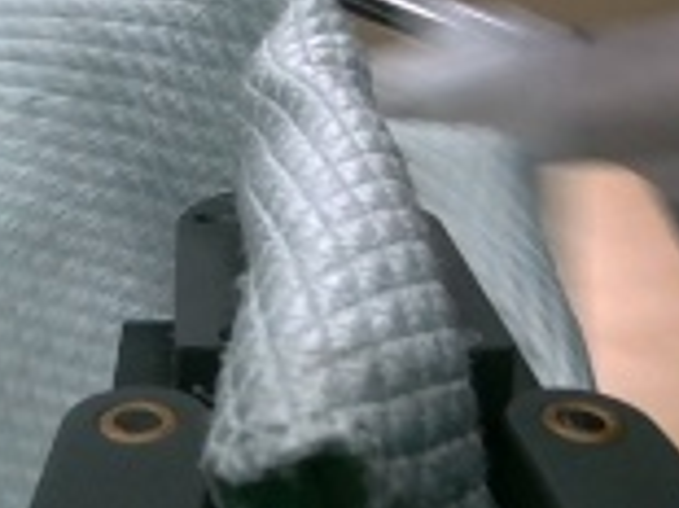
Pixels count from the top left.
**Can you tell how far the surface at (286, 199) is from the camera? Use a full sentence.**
The distance from the camera to the surface at (286, 199) comes out to 0.085 m.

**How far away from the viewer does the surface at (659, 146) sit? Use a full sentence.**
The surface at (659, 146) appears at a camera distance of 1.901 m.

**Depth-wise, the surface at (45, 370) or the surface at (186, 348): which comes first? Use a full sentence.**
In the comparison between the surface at (45, 370) and the surface at (186, 348), the closer to the camera is the surface at (186, 348).

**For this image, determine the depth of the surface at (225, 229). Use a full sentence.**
The distance between the lens and the surface at (225, 229) is 0.100 m.

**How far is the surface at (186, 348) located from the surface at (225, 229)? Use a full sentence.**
As the crow flies, the surface at (186, 348) to the surface at (225, 229) is 0.021 m.

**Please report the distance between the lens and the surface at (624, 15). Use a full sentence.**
The camera depth at the surface at (624, 15) is 1.563 m.

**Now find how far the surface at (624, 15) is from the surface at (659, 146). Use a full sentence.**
The distance separating the surface at (659, 146) and the surface at (624, 15) is roughly 0.411 m.

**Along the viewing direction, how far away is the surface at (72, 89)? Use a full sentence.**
From the lens, the surface at (72, 89) is about 0.139 m away.

